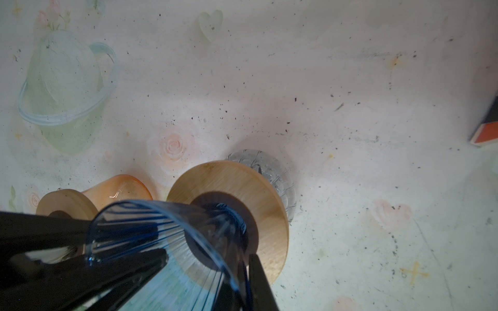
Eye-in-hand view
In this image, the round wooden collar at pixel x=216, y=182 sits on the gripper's left.
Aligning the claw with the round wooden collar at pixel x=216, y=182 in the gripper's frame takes 0.018 m left and 0.021 m up.
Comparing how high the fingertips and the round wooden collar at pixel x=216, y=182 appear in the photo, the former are lower.
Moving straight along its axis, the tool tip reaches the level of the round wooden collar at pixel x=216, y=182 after 0.044 m.
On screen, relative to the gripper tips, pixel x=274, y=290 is lower.
